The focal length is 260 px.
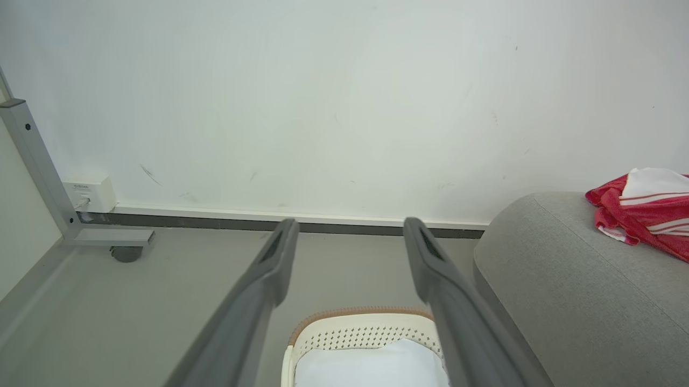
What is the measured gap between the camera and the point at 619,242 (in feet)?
1.43

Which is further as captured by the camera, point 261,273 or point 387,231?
point 387,231

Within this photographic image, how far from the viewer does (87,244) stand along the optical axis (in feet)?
1.94

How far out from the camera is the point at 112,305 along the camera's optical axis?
54.9 centimetres

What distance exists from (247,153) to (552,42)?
795 mm

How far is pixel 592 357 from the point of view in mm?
396

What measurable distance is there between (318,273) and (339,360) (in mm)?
259

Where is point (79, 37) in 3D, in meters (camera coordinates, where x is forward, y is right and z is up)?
(0.490, -0.537, 0.342)

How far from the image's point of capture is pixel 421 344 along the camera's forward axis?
51.2 cm

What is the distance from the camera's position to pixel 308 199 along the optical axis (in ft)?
2.54

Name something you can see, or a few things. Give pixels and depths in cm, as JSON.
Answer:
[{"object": "basket", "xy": [360, 336], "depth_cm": 50.2}]

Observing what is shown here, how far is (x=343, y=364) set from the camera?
48.7 centimetres

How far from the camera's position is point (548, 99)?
26.93 inches

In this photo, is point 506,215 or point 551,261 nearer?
point 551,261

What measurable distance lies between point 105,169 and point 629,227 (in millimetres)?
1132

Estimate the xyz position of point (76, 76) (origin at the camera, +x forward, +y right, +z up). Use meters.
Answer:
(0.525, -0.574, 0.280)

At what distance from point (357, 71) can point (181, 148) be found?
46.8 centimetres
